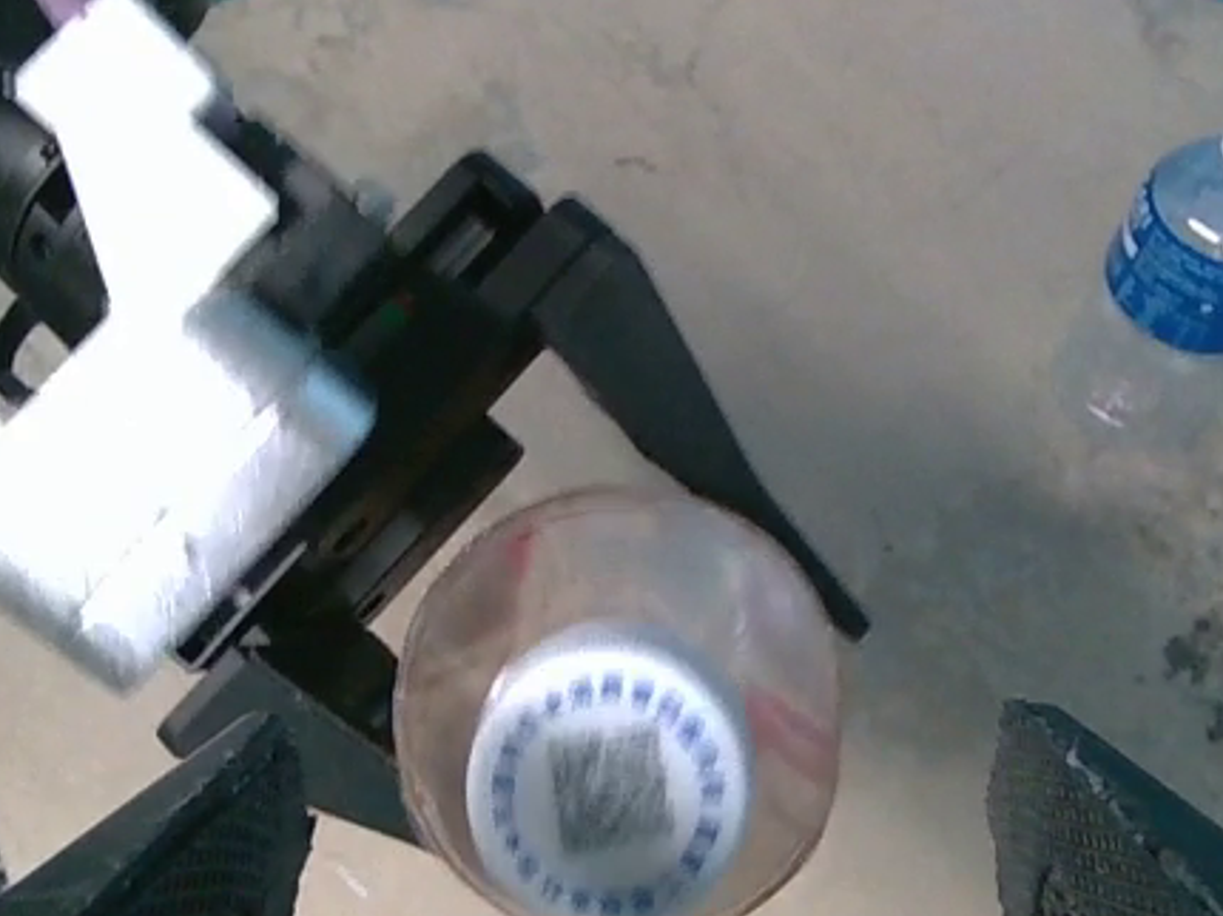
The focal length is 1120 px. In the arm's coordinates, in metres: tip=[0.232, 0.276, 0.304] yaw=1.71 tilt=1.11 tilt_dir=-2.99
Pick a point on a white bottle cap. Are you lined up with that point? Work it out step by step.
White bottle cap: pixel (610, 766)
Spot straight below the gripper: (655, 830)
Error right in the image ≈ -0.004 m
Error up in the image ≈ 0.006 m
Image right, in the arm's axes = (cos(yaw), sin(yaw)) = (cos(1.71), sin(1.71)) = (-0.139, 0.990)
Image up, in the arm's axes = (-sin(yaw), cos(yaw)) = (-0.990, -0.139)
Move = error right × image right + error up × image up = -0.004 × (-0.139, 0.990) + 0.006 × (-0.990, -0.139) = (-0.005, -0.005) m
Goal = tip + move = (0.232, 0.276) + (-0.005, -0.005) = (0.227, 0.271) m
Length of the move = √((-0.005)² + (-0.005)²) = 0.007 m
Lined up (within 0.02 m)? 0.007 < 0.02, so yes
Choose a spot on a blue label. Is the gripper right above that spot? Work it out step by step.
Blue label: pixel (1210, 308)
Spot straight below the gripper: (655, 830)
Error right in the image ≈ 0.184 m
Error up in the image ≈ 0.211 m
Image right, in the arm's axes = (cos(yaw), sin(yaw)) = (cos(1.71), sin(1.71)) = (-0.139, 0.990)
Image up, in the arm's axes = (-sin(yaw), cos(yaw)) = (-0.990, -0.139)
Move = error right × image right + error up × image up = 0.184 × (-0.139, 0.990) + 0.211 × (-0.990, -0.139) = (-0.234, 0.153) m
Goal = tip + move = (0.232, 0.276) + (-0.234, 0.153) = (-0.002, 0.429) m
Length of the move = √((-0.234)² + 0.153²) = 0.280 m
Lined up (within 0.02 m)? 0.280 ≥ 0.02, so no
